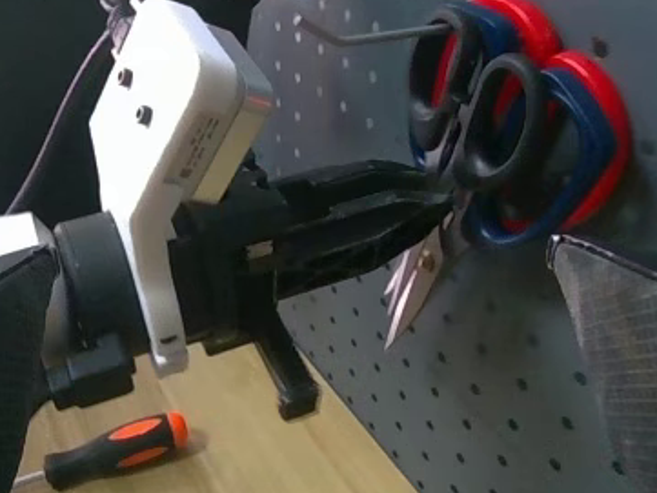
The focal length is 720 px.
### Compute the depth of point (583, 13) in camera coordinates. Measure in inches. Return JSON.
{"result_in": 9.2}

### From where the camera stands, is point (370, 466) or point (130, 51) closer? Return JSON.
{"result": "point (130, 51)"}

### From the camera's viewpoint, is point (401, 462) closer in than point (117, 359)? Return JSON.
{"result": false}

